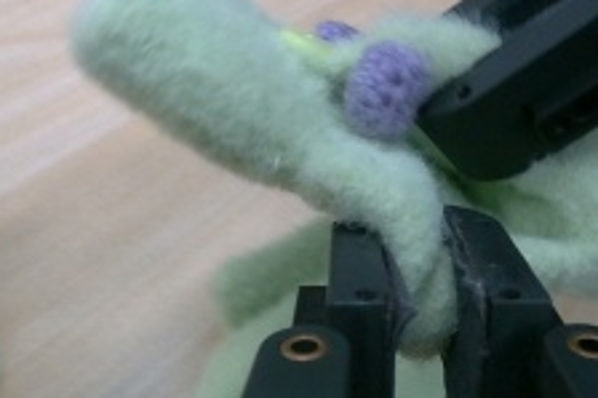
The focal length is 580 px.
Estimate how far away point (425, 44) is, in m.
0.097
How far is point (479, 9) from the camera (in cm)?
9.8
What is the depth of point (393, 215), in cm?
9.1
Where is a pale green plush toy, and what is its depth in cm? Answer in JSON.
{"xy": [316, 153], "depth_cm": 9.9}
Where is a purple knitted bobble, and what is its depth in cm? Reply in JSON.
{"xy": [391, 81], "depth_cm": 9.5}
